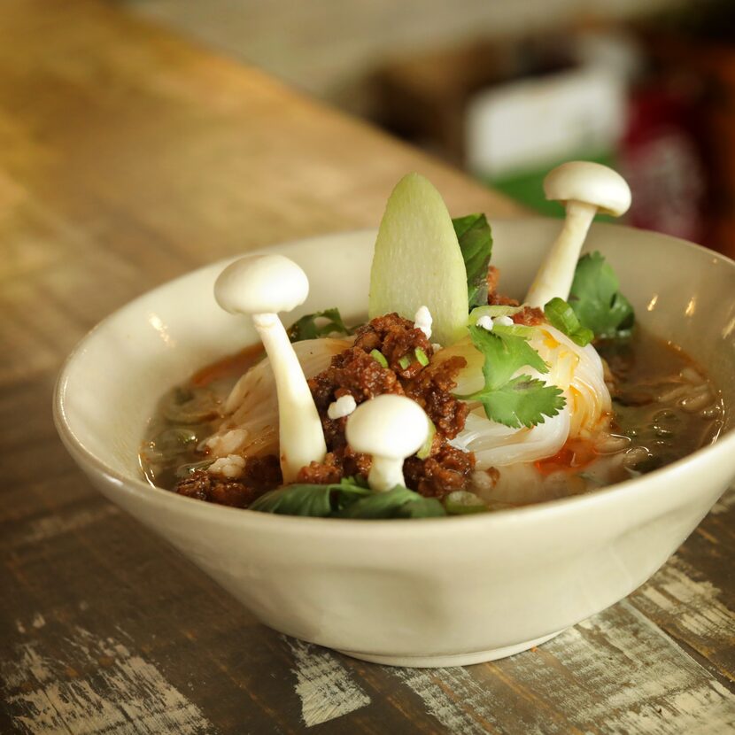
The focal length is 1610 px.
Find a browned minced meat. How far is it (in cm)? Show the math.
Location: (398, 382)
Opposite edges: (358, 329), (437, 496)
Size in the image = √((437 - 358)² + (496 - 329)²) = 185 px
Actual size ≈ 4.9 cm
Depth = focal length × actual size / size in the image = 1610 × 4.9 / 185 = 42.6 cm
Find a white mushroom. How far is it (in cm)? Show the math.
Location: (292, 388)
Opposite edges: (253, 255), (306, 464)
Size in the image = √((306 - 253)² + (464 - 255)²) = 216 px
Actual size ≈ 5.6 cm
Depth = focal length × actual size / size in the image = 1610 × 5.6 / 216 = 41.7 cm
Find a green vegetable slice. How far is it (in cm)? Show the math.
Location: (420, 260)
Opposite edges: (404, 177), (436, 340)
Size in the image = √((436 - 404)² + (340 - 177)²) = 166 px
Actual size ≈ 4.7 cm
Depth = focal length × actual size / size in the image = 1610 × 4.7 / 166 = 45.6 cm
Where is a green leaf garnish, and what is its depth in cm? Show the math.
Location: (311, 499)
Opposite edges: (250, 506), (369, 491)
Size in the image = √((369 - 250)² + (506 - 491)²) = 120 px
Actual size ≈ 3.0 cm
Depth = focal length × actual size / size in the image = 1610 × 3.0 / 120 = 40.2 cm
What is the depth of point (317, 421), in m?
0.419
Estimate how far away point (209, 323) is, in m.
0.518
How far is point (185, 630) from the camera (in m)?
0.462
